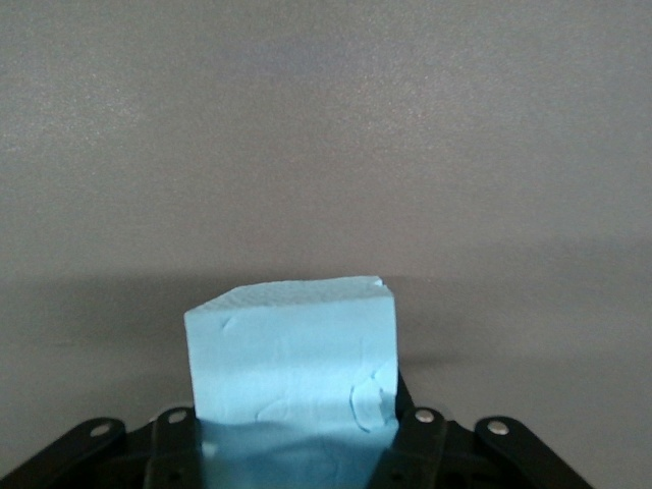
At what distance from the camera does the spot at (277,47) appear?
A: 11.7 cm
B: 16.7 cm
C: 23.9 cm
B
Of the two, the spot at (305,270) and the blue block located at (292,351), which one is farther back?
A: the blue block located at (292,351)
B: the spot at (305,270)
B
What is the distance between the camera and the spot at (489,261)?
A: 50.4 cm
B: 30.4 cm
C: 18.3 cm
C
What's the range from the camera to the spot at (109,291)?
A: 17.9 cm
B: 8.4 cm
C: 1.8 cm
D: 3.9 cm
A
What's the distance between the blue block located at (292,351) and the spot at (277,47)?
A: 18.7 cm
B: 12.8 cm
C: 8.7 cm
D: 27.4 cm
B
